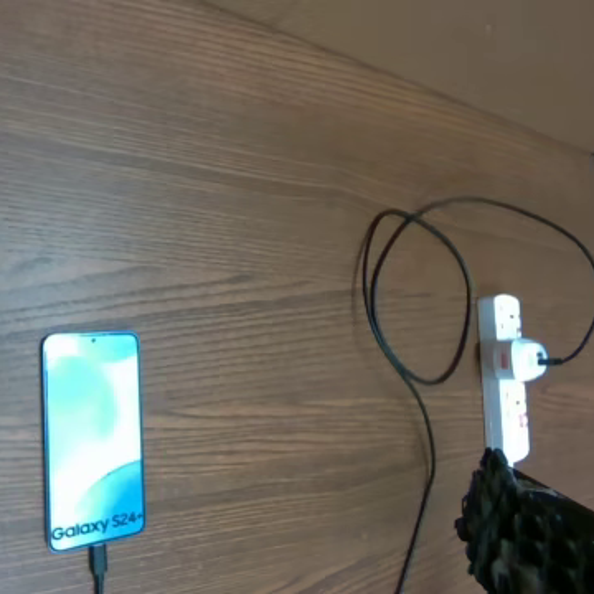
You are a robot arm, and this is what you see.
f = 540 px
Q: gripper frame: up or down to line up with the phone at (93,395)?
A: In the gripper's frame, the vertical direction toward the phone at (93,395) is down.
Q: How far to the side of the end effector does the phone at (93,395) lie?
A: The TCP must translate sideways to align with the phone, by 9.7 cm left.
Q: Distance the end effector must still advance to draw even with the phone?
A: The along-axis distance from the fingertips to the phone works out to 26.4 cm.
